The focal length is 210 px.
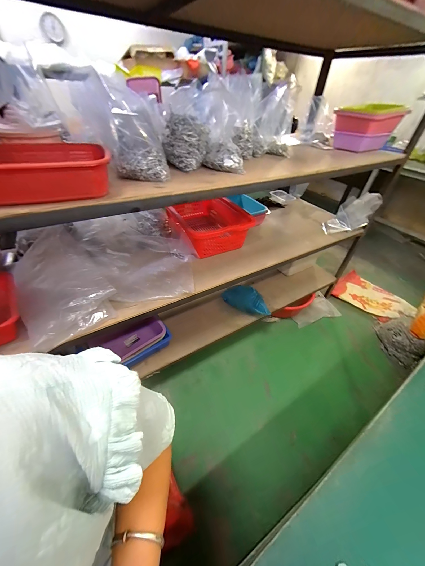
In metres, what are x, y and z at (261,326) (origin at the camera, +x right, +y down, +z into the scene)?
(0.327, 0.285, 1.396)

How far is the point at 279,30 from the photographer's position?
0.82 m

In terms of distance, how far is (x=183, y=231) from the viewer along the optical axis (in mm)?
955

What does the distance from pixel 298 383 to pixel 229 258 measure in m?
0.79

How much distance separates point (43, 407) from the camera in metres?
0.13

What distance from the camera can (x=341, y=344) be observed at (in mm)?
1381

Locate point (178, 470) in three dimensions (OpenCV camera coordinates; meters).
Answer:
(-0.137, 0.748, 0.842)

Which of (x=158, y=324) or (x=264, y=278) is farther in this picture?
(x=264, y=278)

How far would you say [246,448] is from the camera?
94.4 centimetres

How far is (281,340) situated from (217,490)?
793 mm

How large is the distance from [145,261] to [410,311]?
1.71 metres

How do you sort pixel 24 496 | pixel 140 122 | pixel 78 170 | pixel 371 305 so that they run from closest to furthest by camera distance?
pixel 24 496 → pixel 78 170 → pixel 140 122 → pixel 371 305

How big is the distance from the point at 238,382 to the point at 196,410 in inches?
10.01

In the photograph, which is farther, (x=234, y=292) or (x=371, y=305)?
(x=371, y=305)

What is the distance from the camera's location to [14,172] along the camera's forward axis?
1.121 feet

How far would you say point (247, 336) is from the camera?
1336 mm

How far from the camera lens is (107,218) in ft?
2.82

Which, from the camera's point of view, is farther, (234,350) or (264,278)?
(264,278)

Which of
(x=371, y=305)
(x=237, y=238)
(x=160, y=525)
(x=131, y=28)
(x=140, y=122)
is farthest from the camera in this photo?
(x=371, y=305)

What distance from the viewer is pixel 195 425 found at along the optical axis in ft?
3.24

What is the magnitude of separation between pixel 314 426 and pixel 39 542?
3.860ft

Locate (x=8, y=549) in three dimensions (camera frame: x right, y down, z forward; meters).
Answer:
(-0.117, 0.153, 0.121)

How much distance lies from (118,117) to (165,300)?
0.51 meters
